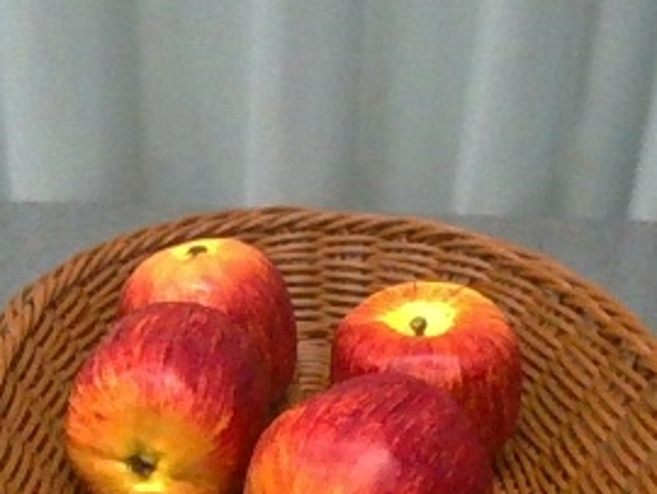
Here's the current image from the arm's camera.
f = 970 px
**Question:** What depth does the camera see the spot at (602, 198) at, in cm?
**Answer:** The camera is separated from the spot at (602, 198) by 70.2 cm.

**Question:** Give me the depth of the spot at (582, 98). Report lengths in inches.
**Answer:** Along the camera's viewing axis, the spot at (582, 98) is 27.0 in out.

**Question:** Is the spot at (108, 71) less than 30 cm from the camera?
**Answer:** No

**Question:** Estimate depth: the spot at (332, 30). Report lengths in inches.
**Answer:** The estimated depth of the spot at (332, 30) from the camera is 25.4 in.

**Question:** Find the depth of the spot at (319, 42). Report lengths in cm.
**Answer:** Along the camera's viewing axis, the spot at (319, 42) is 64.3 cm out.

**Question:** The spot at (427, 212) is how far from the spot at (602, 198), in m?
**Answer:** A straight line from the spot at (602, 198) to the spot at (427, 212) would be 0.122 m long.

